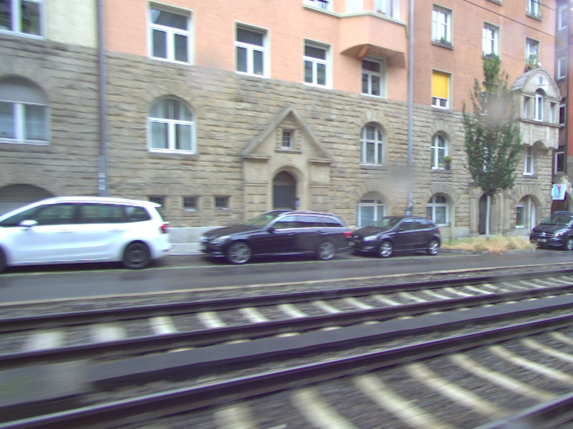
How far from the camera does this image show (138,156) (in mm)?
14607

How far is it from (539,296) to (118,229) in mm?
9183

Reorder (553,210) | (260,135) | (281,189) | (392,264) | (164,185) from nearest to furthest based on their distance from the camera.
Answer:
(392,264), (164,185), (260,135), (281,189), (553,210)

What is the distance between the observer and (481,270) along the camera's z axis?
32.3ft

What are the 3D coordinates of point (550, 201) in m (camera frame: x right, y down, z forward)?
(19.96, -0.94, 28.36)

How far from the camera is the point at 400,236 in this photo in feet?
46.7

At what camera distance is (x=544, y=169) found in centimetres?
2544

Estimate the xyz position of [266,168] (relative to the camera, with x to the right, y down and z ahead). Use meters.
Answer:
(-0.79, -1.85, 16.67)

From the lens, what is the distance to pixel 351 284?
7.55m

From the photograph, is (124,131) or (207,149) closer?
(124,131)

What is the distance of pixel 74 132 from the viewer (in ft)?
45.3

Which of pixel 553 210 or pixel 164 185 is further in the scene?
pixel 553 210

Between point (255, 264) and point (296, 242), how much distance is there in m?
1.69

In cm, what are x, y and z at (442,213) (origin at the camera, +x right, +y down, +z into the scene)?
(898, -6, 2216)

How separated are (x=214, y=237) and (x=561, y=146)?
28144 millimetres

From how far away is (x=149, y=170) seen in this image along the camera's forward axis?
14.8 meters

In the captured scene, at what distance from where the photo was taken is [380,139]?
64.5ft

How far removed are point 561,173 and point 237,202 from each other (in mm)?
23691

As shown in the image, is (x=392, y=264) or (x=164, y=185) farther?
(x=164, y=185)

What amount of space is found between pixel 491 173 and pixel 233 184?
11665 mm

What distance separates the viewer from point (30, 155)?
13.3m

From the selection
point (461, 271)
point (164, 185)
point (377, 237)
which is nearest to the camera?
point (461, 271)

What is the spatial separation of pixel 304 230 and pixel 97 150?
7.54 metres
